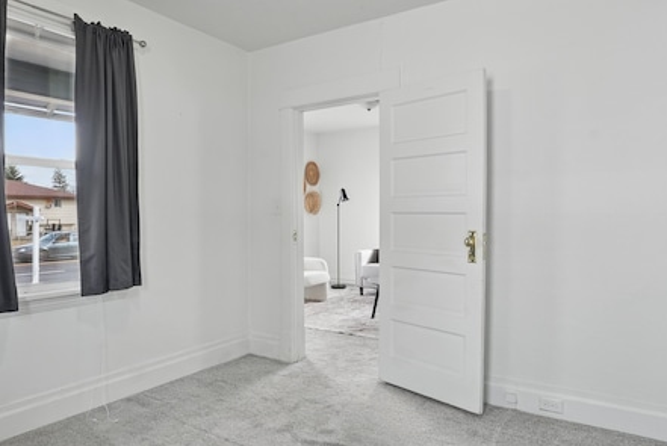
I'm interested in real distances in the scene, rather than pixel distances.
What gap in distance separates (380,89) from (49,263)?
7.82 ft

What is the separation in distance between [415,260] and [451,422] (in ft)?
3.16

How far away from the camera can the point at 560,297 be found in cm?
273

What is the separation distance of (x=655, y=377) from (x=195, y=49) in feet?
11.6

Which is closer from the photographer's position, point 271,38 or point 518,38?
point 518,38

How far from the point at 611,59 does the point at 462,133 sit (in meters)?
0.84

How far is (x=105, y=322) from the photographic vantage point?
2.77m

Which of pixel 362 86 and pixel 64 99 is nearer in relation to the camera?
pixel 64 99

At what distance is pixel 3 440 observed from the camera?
225cm

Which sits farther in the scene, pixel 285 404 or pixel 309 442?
pixel 285 404

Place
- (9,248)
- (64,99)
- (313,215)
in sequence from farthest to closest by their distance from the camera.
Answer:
(313,215), (64,99), (9,248)

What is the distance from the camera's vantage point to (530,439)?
245 centimetres

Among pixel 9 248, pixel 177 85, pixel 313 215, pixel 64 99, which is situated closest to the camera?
pixel 9 248

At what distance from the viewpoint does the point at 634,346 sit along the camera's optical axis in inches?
101

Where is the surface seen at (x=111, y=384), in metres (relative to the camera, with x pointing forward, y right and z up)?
(2.77, -1.38, -1.00)

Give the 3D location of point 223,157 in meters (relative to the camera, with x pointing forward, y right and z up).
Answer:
(3.64, -0.89, 0.52)

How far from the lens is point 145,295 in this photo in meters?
3.01

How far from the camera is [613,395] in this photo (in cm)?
260

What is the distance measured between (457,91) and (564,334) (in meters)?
1.53

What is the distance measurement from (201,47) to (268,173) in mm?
1080

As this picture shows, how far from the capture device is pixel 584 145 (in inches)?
105

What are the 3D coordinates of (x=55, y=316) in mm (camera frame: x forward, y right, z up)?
(2508, -1578, -531)

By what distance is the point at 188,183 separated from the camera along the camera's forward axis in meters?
3.33
